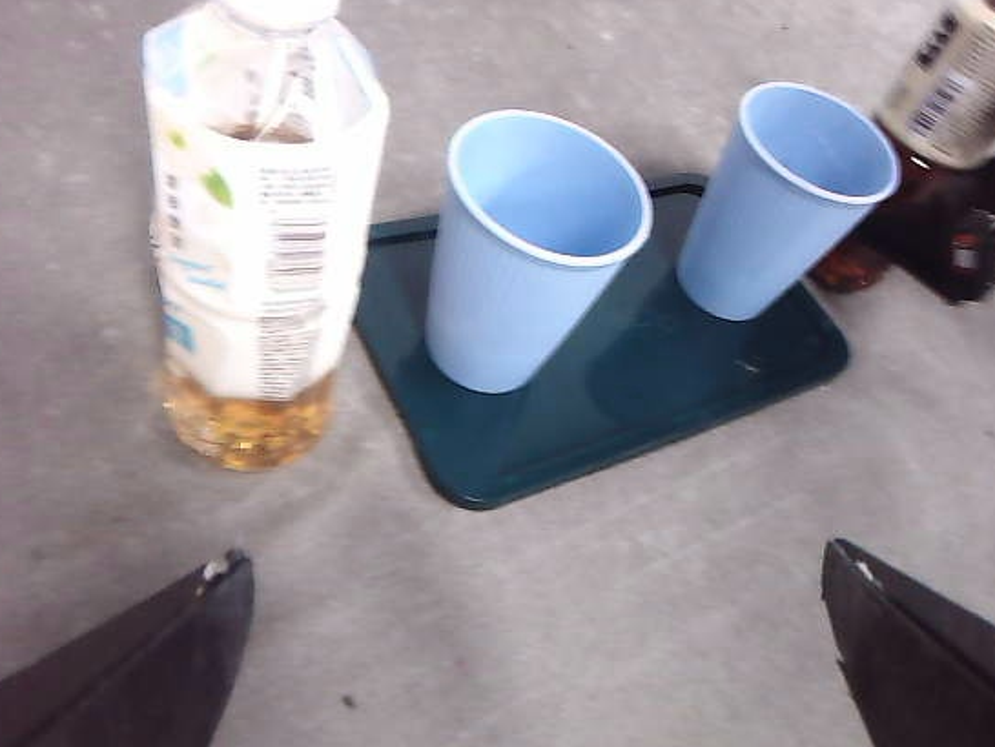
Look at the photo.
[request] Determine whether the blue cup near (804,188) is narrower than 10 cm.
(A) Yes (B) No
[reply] A
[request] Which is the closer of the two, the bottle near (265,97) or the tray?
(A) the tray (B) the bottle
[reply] B
